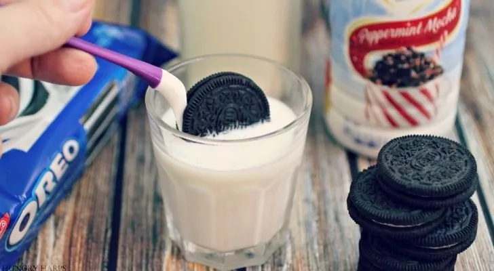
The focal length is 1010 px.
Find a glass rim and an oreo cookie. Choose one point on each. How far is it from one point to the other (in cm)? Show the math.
Glass rim: at (230, 141), depth ≈ 46.8 cm
Oreo cookie: at (426, 167), depth ≈ 46.4 cm
Gap in the image plane ≈ 9.1 cm
Depth gap = 46.8 - 46.4 = 0.4 cm
Straight-line distance = √(gap in the image plane² + depth gap²) = √(9.1² + 0.4²) = 9.1 cm
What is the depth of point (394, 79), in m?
0.549
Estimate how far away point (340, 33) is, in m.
0.553
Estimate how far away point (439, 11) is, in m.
0.528
